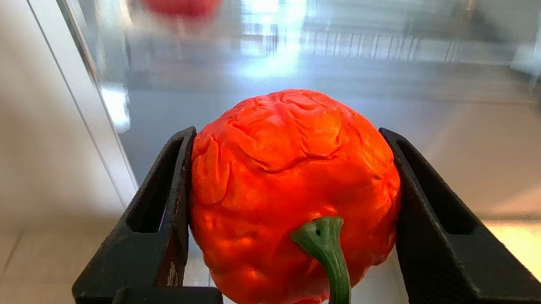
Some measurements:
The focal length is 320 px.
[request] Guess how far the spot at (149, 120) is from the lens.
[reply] Approximately 53.2 centimeters.
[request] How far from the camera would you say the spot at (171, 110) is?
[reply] The spot at (171, 110) sits about 51.6 centimeters away.
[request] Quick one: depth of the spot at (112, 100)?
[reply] The depth is 49.1 centimeters.
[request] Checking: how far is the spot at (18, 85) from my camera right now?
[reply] That's 55.3 centimeters.
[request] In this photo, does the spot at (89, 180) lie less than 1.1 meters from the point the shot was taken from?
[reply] yes
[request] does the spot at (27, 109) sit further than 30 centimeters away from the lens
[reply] yes
